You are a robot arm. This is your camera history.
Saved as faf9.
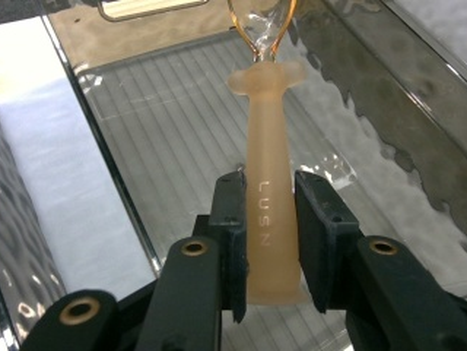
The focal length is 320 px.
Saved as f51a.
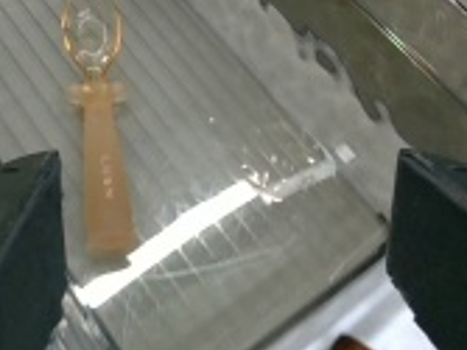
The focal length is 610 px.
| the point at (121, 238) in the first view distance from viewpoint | 18 centimeters |
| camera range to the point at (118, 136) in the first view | 21 centimeters |
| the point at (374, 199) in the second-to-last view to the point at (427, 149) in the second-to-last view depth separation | 5 centimeters |
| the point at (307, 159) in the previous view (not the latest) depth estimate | 23 centimeters |
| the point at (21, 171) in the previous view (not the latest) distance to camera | 19 centimeters |
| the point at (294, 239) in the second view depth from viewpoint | 26 centimeters |
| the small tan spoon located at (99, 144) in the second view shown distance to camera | 25 centimeters |
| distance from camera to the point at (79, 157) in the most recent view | 26 centimeters |
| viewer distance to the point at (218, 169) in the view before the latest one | 21 centimeters |
